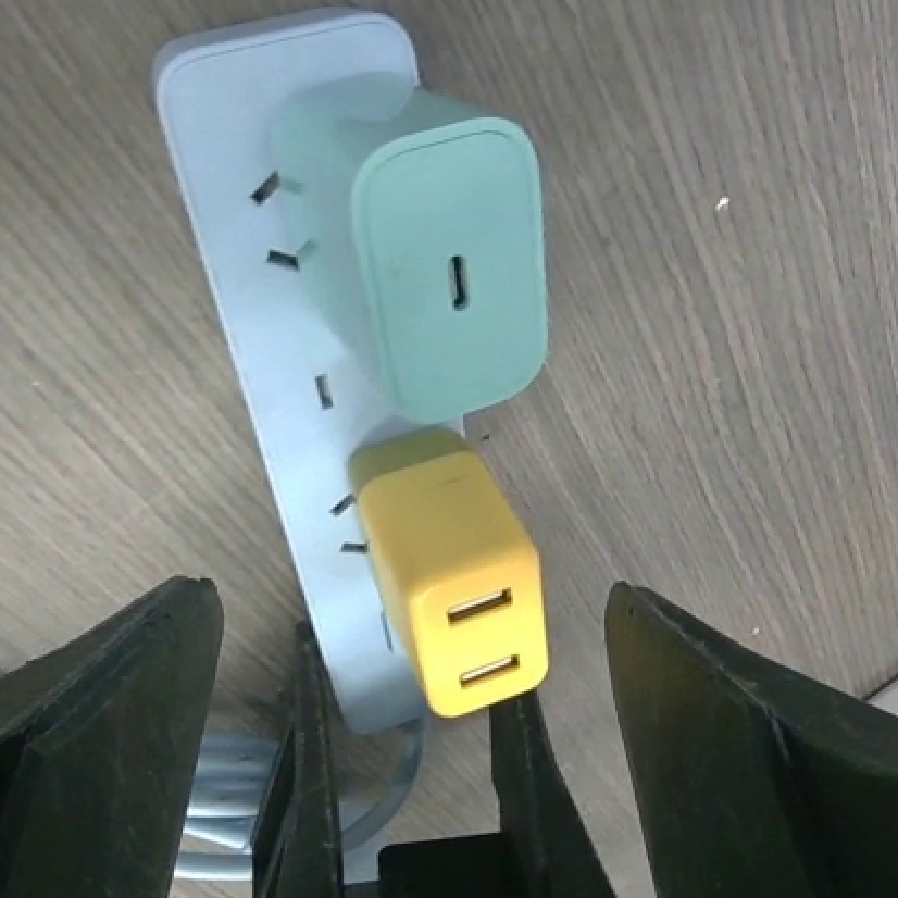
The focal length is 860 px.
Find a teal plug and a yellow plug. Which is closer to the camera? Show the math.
Teal plug: pixel (414, 188), depth ≈ 11.6 cm
Yellow plug: pixel (453, 555), depth ≈ 15.0 cm
Compare the depths: 11.6 < 15.0
Closer: teal plug
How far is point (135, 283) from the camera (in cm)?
17.9
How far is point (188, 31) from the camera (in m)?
0.154
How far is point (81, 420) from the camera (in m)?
0.194
